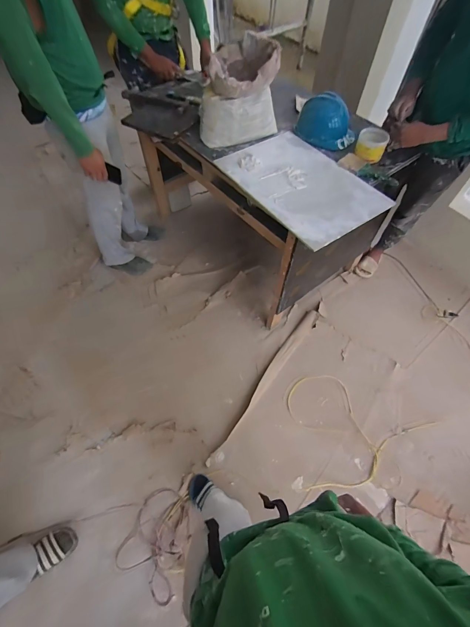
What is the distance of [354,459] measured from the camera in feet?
4.391

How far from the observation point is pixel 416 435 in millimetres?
1377

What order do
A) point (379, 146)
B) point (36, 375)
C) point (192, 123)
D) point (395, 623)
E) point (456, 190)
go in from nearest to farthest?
point (395, 623)
point (379, 146)
point (192, 123)
point (36, 375)
point (456, 190)

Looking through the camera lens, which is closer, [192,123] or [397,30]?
[192,123]

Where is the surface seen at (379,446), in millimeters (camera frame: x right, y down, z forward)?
(653, 603, 1343)

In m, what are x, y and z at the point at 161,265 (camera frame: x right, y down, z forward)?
(-0.481, -0.313, 1.958)

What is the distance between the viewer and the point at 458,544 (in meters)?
1.163

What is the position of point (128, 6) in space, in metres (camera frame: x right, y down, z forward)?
(-0.492, -1.417, 1.375)

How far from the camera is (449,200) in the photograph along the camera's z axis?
1764 millimetres

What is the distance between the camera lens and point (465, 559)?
3.749 feet

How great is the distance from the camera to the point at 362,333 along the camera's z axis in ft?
5.446

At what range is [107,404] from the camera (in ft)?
4.841

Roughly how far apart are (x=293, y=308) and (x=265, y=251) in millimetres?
377

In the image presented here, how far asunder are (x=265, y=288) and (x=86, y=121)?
113.6 centimetres

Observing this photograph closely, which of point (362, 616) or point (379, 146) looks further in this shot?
point (379, 146)

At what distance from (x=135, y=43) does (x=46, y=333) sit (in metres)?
1.575

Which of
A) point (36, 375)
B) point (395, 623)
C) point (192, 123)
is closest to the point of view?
point (395, 623)

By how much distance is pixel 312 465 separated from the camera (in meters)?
1.324

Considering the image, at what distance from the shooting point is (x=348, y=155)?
3.933 ft

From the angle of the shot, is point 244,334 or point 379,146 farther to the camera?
point 244,334

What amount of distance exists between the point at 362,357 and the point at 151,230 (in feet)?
5.021

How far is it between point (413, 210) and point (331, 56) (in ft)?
3.860

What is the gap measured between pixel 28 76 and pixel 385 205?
1.261 metres
